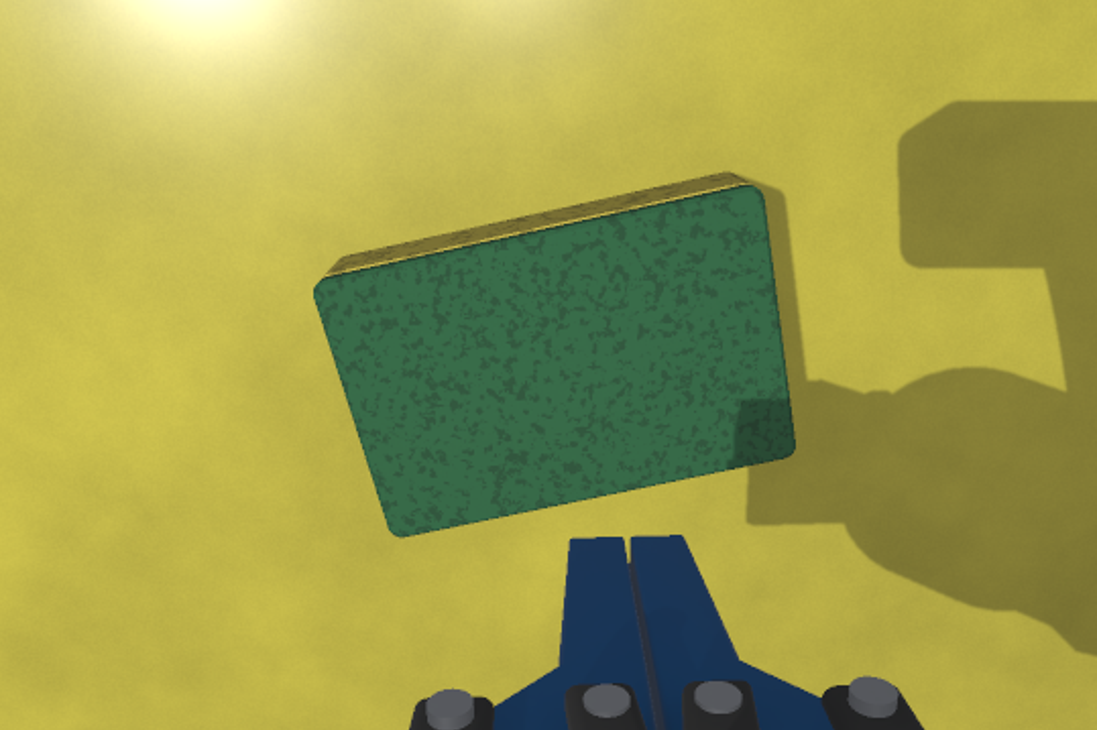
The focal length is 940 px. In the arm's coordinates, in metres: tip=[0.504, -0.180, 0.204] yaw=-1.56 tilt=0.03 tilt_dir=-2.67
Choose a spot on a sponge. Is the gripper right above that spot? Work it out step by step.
Sponge: at (562, 354)
Where the gripper would land: (582, 353)
Offset right in the picture ≈ -0.006 m
Offset up in the picture ≈ 0.000 m
Picture right, in the arm's axes = (cos(yaw), sin(yaw)) = (cos(-1.56), sin(-1.56)) = (0.011, -1.000)
Picture up, in the arm's axes = (-sin(yaw), cos(yaw)) = (1.000, 0.011)
Move = offset right × picture right + offset up × picture up = -0.006 × (0.011, -1.000) + 0.000 × (1.000, 0.011) = (0.000, 0.006) m
Target = tip + move = (0.504, -0.180) + (0.000, 0.006) = (0.504, -0.174) m
Distance to move = √(0.000² + 0.006²) = 0.006 m
Lined up (within 0.02 m)? 0.006 < 0.02, so yes
